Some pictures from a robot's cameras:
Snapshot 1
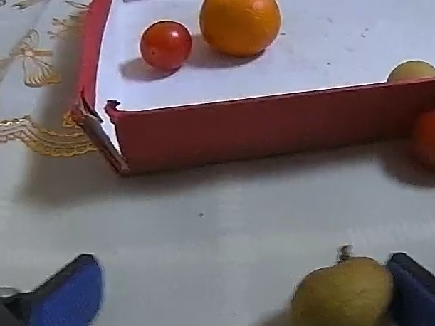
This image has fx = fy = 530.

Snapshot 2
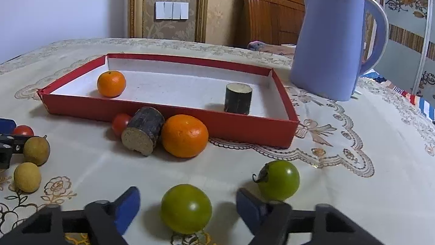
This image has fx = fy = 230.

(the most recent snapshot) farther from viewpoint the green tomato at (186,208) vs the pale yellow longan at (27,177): the pale yellow longan
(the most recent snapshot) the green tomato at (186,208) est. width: 31 mm
